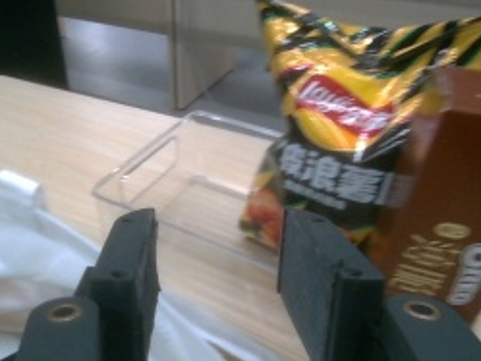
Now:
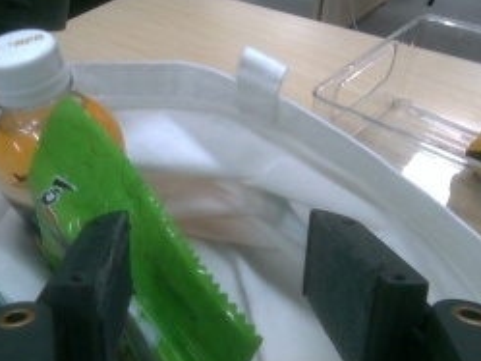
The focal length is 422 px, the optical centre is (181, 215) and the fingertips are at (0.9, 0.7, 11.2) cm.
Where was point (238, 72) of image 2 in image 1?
[1, 191]
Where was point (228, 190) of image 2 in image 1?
[24, 287]
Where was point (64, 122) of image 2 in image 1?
out of view
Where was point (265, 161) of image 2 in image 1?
[50, 258]
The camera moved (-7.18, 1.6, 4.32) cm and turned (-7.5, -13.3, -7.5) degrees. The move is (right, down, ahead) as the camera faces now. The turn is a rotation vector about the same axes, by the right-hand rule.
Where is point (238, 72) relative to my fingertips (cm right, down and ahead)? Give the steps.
Match in image 1: (1, 191)
Lens distortion: small
With the camera's turn undone = (1, 191) rotated by (7.5, 13.3, 7.5) degrees = (114, 122)
Shift in x = 114 - 238 = -124 px
Pixels from centre = 114 - 181 = -67 px
Depth = (focal length * move right - pixels from centre * move ahead) / shift = (422 * (-7.18) - (-67) * 4.32) / (-124) = (-3029.96 - (-289.44)) / (-124) = -2740.52 / (-124) = 22.1 cm
Right of the camera = (x - centre x) * depth / focal length = (238 - 181) * 22.1 / 422 = 3.0 cm
Down from the camera = (y - centre y) * depth / focal length = (72 - 215) * 22.1 / 422 = -7.5 cm
From the fingertips = (right, down, depth) - fingertips = (3.0, -7.5, 22.1) - (0.9, 0.7, 11.2) = (2.1, -8.2, 10.9) cm
Between the fingers? no
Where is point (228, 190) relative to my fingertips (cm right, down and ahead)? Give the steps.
Match in image 1: (24, 287)
Lens distortion: small
With the camera's turn undone = (24, 287) rotated by (7.5, 13.3, 7.5) degrees = (125, 215)
Shift in x = 125 - 228 = -103 px
Pixels from centre = 125 - 181 = -56 px
Depth = (focal length * move right - pixels from centre * move ahead) / shift = (422 * (-7.18) - (-56) * 4.32) / (-103) = (-3029.96 - (-241.92)) / (-103) = -2788.04 / (-103) = 27.1 cm
Right of the camera = (x - centre x) * depth / focal length = (228 - 181) * 27.1 / 422 = 3.0 cm
Down from the camera = (y - centre y) * depth / focal length = (190 - 215) * 27.1 / 422 = -1.6 cm
From the fingertips = (right, down, depth) - fingertips = (3.0, -1.6, 27.1) - (0.9, 0.7, 11.2) = (2.1, -2.3, 15.9) cm
Between the fingers? no
